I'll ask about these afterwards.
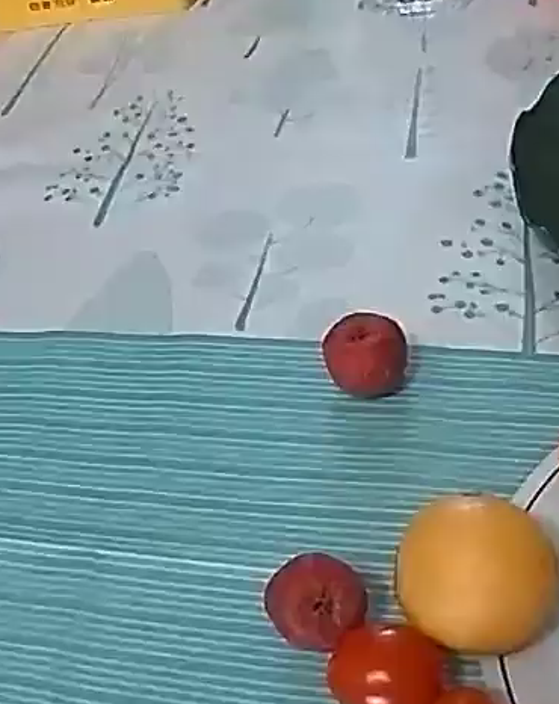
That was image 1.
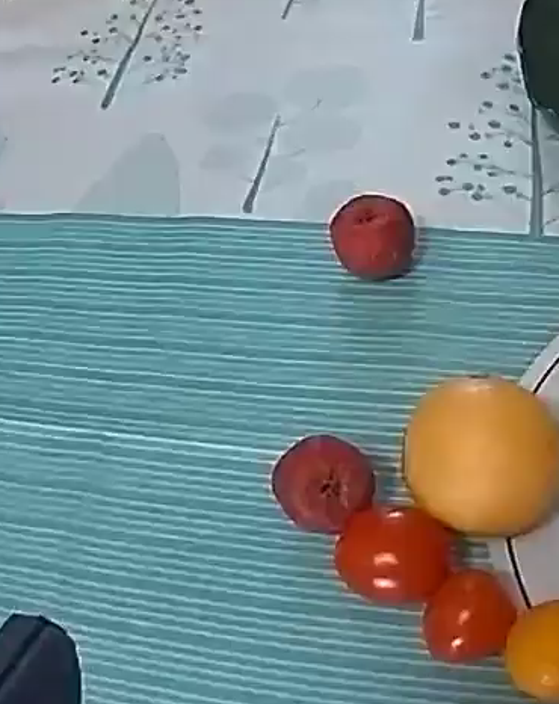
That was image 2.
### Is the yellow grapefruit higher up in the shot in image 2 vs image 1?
Yes

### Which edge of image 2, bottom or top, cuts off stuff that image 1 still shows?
Top

